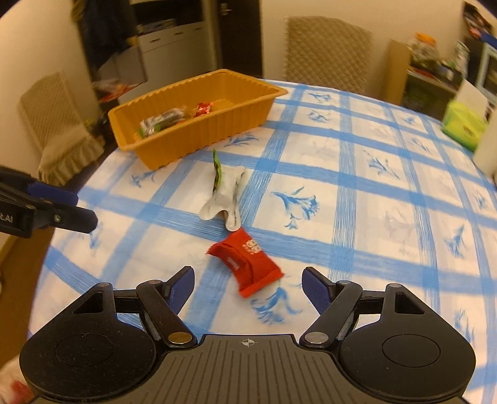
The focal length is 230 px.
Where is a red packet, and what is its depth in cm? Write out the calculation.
Location: (248, 264)
Edge pixels: (225, 238), (264, 287)
Apparent size = √((264 - 225)² + (287 - 238)²) = 63 px
Physical size ≈ 5.7 cm
Distance = focal length × physical size / apparent size = 230 × 5.7 / 63 = 20.8 cm
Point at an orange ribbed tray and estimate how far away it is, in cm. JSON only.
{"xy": [217, 124], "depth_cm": 32.5}
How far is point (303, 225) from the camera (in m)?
0.24
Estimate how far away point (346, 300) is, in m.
0.08
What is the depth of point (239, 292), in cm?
18.9
